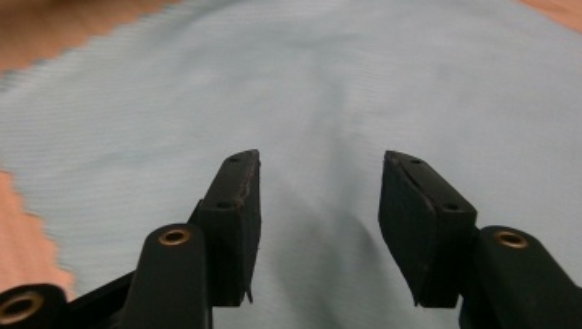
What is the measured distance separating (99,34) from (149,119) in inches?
2.92

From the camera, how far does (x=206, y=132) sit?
5.90 inches

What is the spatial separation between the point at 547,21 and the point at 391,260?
158 millimetres

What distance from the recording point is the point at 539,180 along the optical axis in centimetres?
13.0

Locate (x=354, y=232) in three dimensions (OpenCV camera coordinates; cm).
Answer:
(2.2, 2.4, 12.2)

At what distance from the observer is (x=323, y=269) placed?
4.57 inches

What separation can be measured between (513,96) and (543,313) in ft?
0.43

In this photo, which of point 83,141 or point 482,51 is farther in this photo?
point 482,51

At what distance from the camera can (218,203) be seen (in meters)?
0.07

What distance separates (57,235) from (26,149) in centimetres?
4.8

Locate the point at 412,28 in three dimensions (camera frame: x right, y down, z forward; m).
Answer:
(0.063, -0.070, 0.182)

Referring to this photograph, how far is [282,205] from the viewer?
0.423ft

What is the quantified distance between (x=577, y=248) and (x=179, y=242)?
128mm

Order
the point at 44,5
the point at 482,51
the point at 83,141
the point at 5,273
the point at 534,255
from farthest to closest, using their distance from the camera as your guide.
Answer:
the point at 44,5
the point at 482,51
the point at 83,141
the point at 5,273
the point at 534,255

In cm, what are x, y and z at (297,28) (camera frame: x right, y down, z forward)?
(0.3, -7.2, 18.6)

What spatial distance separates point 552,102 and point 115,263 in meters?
0.19

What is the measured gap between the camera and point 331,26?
0.19 metres

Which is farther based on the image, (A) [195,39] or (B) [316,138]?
(A) [195,39]

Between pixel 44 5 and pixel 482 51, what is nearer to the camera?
pixel 482 51

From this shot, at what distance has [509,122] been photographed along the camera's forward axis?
146 millimetres

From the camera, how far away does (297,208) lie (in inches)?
5.04

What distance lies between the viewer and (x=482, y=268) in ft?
0.21

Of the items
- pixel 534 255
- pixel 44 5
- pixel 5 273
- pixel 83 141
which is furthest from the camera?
pixel 44 5
